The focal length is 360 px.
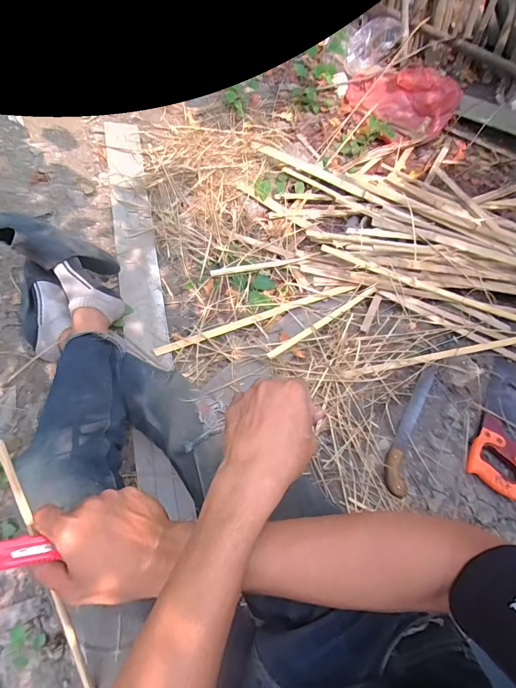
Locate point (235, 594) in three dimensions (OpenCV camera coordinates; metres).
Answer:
(-0.016, 0.174, 0.252)

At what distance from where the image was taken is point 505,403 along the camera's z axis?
826 mm

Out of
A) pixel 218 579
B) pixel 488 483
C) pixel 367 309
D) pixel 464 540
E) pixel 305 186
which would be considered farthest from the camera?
pixel 305 186

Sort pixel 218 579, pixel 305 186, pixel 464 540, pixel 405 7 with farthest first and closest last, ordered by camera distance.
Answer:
pixel 405 7 > pixel 305 186 > pixel 464 540 > pixel 218 579

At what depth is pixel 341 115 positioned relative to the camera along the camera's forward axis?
4.226 ft

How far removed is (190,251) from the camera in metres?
1.02

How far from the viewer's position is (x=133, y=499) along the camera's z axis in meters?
0.35

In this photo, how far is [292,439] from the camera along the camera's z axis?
305mm

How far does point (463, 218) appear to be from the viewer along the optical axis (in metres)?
1.04

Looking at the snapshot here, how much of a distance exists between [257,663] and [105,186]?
1.16 m

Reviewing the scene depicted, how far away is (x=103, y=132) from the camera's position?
1.16 meters

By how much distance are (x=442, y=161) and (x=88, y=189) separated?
44.19 inches

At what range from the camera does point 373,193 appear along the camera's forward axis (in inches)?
43.52

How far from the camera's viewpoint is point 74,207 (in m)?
1.02

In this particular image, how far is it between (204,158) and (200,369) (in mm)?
680

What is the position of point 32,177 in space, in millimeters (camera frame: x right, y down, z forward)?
(-637, -470, 1026)

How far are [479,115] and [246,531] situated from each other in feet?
4.96

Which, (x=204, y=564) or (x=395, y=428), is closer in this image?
(x=204, y=564)

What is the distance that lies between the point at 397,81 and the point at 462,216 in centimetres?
57.0

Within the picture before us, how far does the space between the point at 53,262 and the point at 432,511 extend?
95.1 centimetres

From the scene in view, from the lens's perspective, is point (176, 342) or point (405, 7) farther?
point (405, 7)

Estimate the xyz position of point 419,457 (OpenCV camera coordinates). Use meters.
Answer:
(0.349, 0.246, 0.788)

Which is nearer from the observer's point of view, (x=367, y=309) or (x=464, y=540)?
(x=464, y=540)
